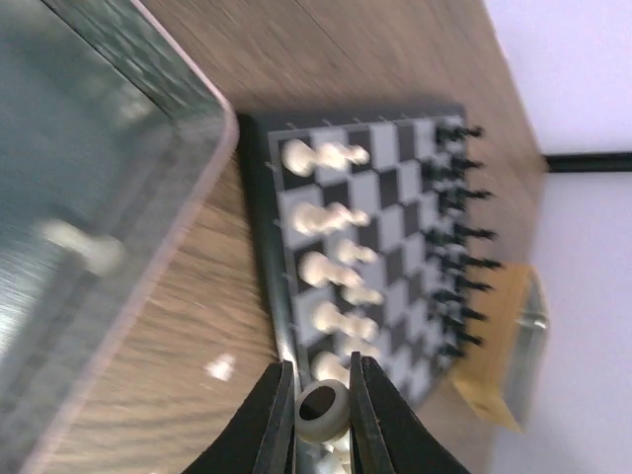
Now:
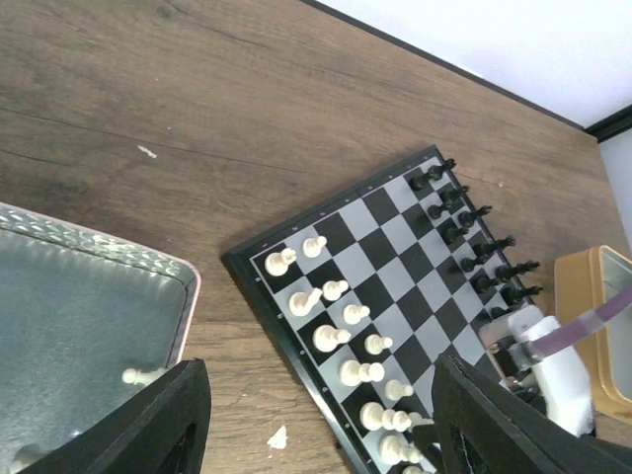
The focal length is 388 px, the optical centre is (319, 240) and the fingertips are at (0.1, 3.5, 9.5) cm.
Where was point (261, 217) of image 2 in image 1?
[289, 87]
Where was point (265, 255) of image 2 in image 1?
[286, 137]
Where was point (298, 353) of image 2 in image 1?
[279, 273]
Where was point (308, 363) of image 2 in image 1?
[284, 290]
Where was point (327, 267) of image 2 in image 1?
[340, 184]
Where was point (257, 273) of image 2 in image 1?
[270, 156]
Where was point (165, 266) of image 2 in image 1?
[175, 85]
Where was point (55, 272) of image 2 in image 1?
out of view
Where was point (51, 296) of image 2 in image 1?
out of view
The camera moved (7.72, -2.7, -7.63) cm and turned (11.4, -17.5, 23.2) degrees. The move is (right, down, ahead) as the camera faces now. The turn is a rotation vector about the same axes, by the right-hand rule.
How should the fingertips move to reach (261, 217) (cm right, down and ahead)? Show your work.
In image 1: (289, 87)
Lens distortion: small
With the camera's turn undone = (289, 87) rotated by (-11.4, 17.5, -23.2) degrees = (364, 168)
Disparity in x = 364 - 261 = 103 px
Pixels from centre = 364 - 319 = 45 px
Depth = (focal length * move right - pixels from centre * move ahead) / disparity = (388 * 7.72 - 45 * (-7.63)) / 103 = (2995.36 - (-343.35)) / 103 = 3338.71 / 103 = 32.4 cm
Right of the camera = (x - centre x) * depth / focal length = (261 - 319) * 32.4 / 388 = -4.8 cm
Down from the camera = (y - centre y) * depth / focal length = (217 - 240) * 32.4 / 388 = -1.9 cm
From the fingertips = (right, down, depth) - fingertips = (-4.8, -1.9, 32.4) - (0.1, 3.5, 9.5) = (-4.9, -5.4, 22.9) cm
Is that point where the fingertips would close? no
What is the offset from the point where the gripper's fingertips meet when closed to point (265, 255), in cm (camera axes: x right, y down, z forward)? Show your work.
In image 1: (286, 137)
Lens distortion: small
With the camera's turn undone = (286, 137) rotated by (-11.4, 17.5, -23.2) degrees = (380, 212)
Disparity in x = 380 - 265 = 115 px
Pixels from centre = 380 - 319 = 61 px
Depth = (focal length * move right - pixels from centre * move ahead) / disparity = (388 * 7.72 - 61 * (-7.63)) / 115 = (2995.36 - (-465.43)) / 115 = 3460.79 / 115 = 30.1 cm
Right of the camera = (x - centre x) * depth / focal length = (265 - 319) * 30.1 / 388 = -4.2 cm
Down from the camera = (y - centre y) * depth / focal length = (255 - 240) * 30.1 / 388 = 1.2 cm
From the fingertips = (right, down, depth) - fingertips = (-4.2, 1.2, 30.1) - (0.1, 3.5, 9.5) = (-4.3, -2.3, 20.6) cm
Is that point where the fingertips would close? no
